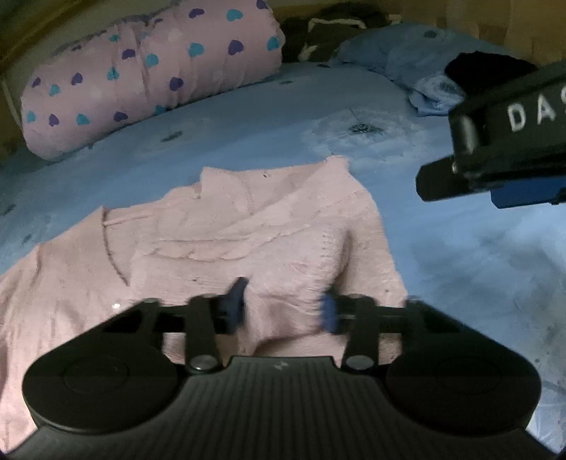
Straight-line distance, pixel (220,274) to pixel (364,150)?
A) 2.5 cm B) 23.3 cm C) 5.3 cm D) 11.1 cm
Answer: B
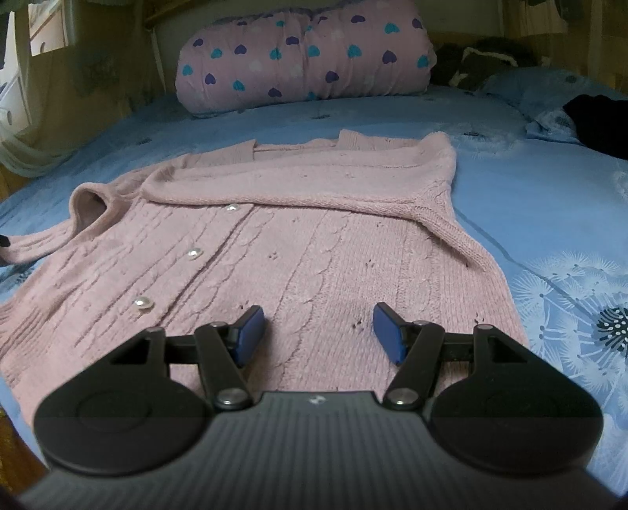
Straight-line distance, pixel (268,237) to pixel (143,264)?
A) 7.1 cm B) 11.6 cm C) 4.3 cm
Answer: B
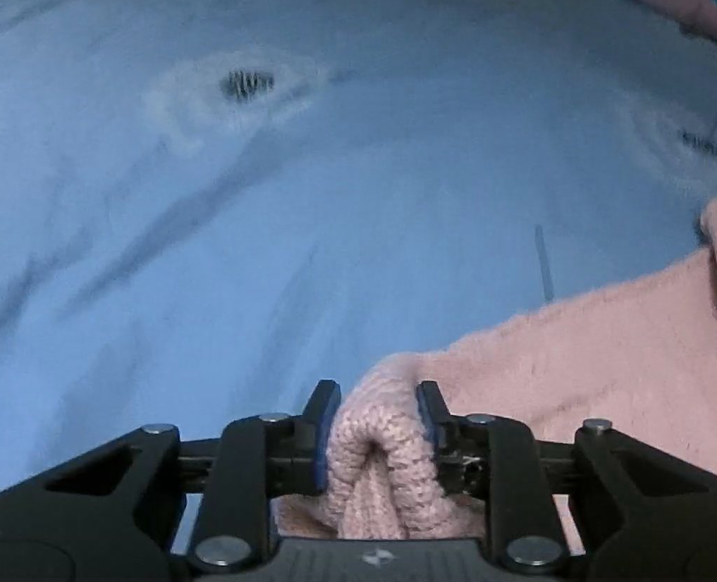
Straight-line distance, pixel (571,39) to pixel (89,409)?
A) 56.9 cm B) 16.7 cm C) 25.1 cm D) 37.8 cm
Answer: A
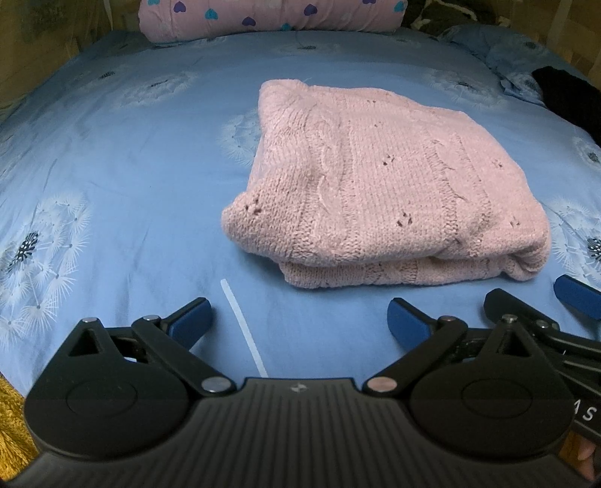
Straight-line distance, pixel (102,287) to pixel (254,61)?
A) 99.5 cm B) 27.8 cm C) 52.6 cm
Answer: C
